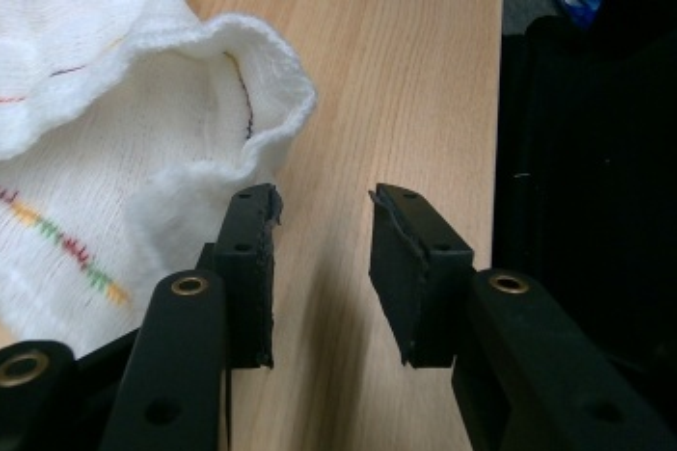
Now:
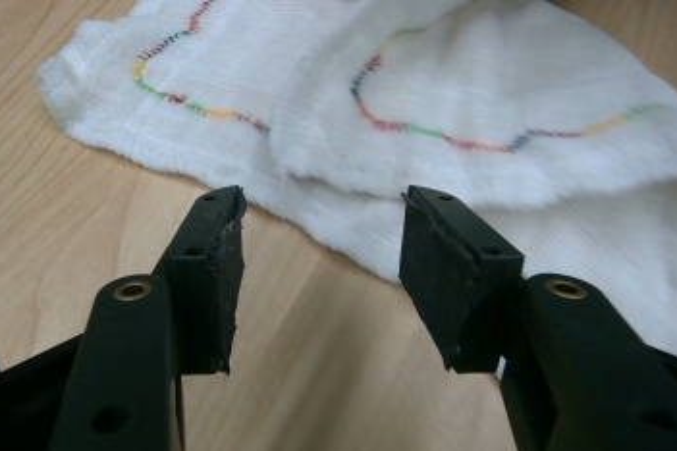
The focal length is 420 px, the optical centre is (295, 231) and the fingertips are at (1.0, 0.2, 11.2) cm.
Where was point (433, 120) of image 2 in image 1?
out of view
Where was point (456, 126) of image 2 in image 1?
out of view
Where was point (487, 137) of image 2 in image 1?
[6, 90]
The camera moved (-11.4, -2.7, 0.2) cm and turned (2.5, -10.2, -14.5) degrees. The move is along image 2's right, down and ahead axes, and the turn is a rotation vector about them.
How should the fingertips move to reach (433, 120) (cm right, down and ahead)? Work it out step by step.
In image 1: out of view, so can't triangulate
Depth ≈ 14.9 cm
Right of the camera = (x - centre x) · depth / focal length = (433 - 295) · 14.9 / 420 = 4.9 cm
Down from the camera = (y - centre y) · depth / focal length = (120 - 231) · 14.9 / 420 = -3.9 cm
From the fingertips = (right, down, depth) - fingertips = (4.9, -3.9, 14.9) - (1.0, 0.2, 11.2) = (3.9, -4.1, 3.7) cm
Is that point where the fingertips would close? no
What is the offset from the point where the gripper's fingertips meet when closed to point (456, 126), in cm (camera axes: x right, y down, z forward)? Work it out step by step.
In image 1: out of view, so can't triangulate
Depth ≈ 14.8 cm
Right of the camera = (x - centre x) · depth / focal length = (456 - 295) · 14.8 / 420 = 5.7 cm
Down from the camera = (y - centre y) · depth / focal length = (126 - 231) · 14.8 / 420 = -3.7 cm
From the fingertips = (right, down, depth) - fingertips = (5.7, -3.7, 14.8) - (1.0, 0.2, 11.2) = (4.7, -3.9, 3.6) cm
Is that point where the fingertips would close? no
